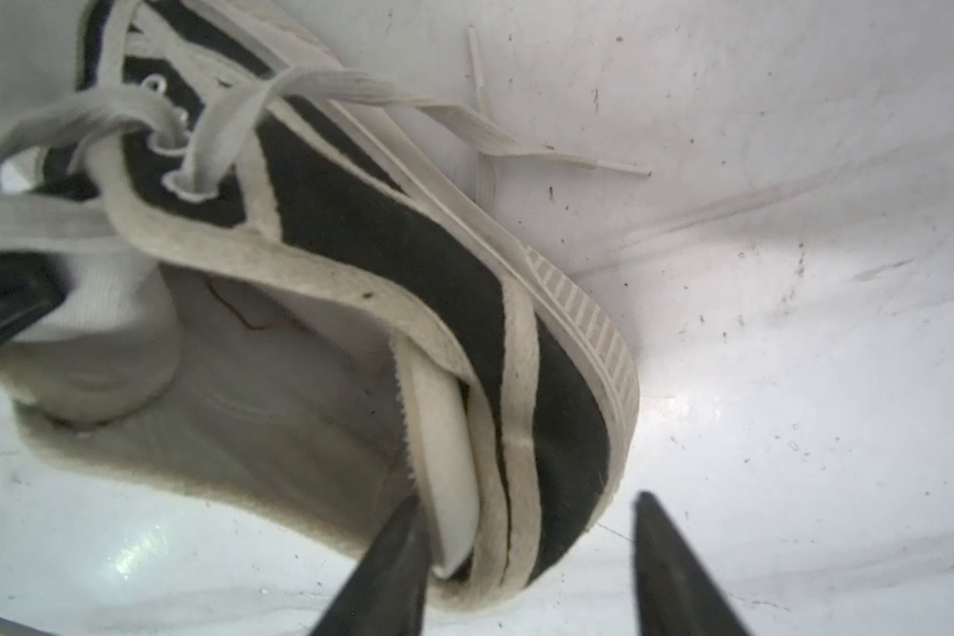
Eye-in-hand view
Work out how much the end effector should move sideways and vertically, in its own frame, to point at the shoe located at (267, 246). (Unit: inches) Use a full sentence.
In the gripper frame, pointing the fingers straight at the shoe located at (267, 246) calls for a shift of 1.8 in to the left and 2.1 in up.
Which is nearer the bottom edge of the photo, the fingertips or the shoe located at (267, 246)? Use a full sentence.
The fingertips are nearer the bottom of the photo than the shoe located at (267, 246).
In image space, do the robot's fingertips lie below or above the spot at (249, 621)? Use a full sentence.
In the image, the robot's fingertips are above the spot at (249, 621).
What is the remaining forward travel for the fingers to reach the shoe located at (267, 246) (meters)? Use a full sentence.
To be level with the shoe located at (267, 246), the gripper must still advance 0.010 m.
